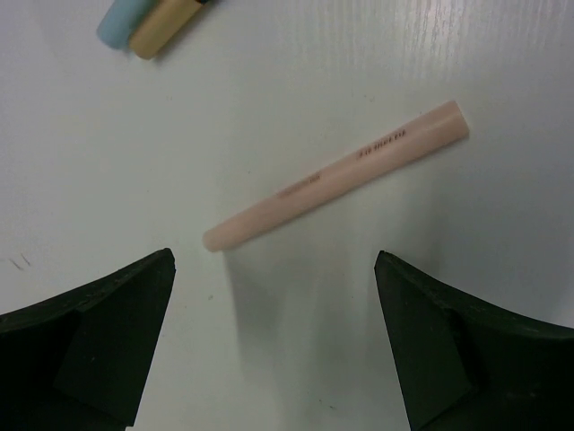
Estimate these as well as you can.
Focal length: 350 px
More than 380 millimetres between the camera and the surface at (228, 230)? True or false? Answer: false
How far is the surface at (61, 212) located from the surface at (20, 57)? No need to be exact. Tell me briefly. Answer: approx 96 millimetres
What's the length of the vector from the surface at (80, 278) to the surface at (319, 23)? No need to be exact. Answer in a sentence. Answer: That's roughly 238 millimetres.
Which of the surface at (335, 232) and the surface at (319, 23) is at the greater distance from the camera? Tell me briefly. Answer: The surface at (335, 232), I'd say.
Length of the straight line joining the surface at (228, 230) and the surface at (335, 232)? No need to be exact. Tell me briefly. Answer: 59 millimetres
